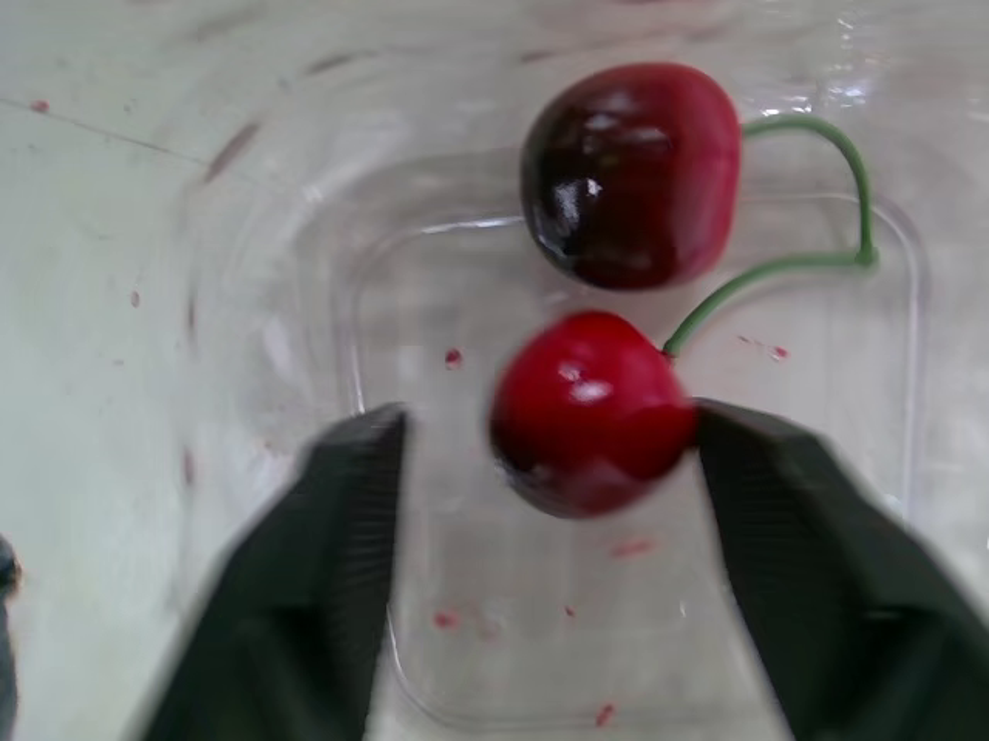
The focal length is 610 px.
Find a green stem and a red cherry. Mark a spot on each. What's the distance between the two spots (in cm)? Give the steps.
Green stem: at (863, 255), depth ≈ 10.0 cm
Red cherry: at (592, 420), depth ≈ 8.7 cm
Gap across the image ≈ 5.4 cm
Depth gap = 10.0 - 8.7 = 1.3 cm
Total distance = √(gap across the image² + depth gap²) = √(5.4² + 1.3²) = 5.6 cm
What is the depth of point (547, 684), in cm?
11.7
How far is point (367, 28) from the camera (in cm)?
9.5
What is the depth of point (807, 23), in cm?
9.3
